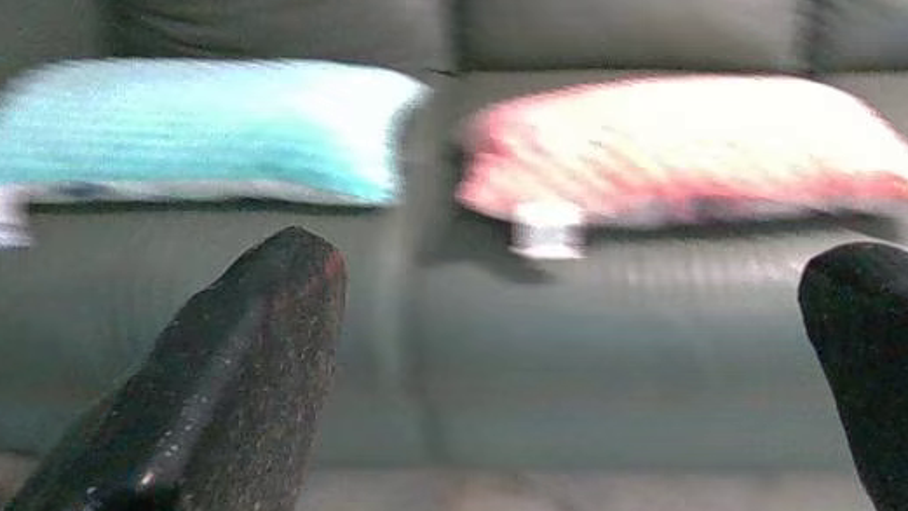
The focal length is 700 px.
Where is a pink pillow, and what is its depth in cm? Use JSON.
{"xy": [643, 152], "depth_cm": 64.5}
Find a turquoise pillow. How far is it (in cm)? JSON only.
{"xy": [302, 131], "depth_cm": 68.3}
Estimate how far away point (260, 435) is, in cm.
7.0
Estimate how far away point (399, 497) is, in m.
0.919
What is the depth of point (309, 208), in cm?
68.5
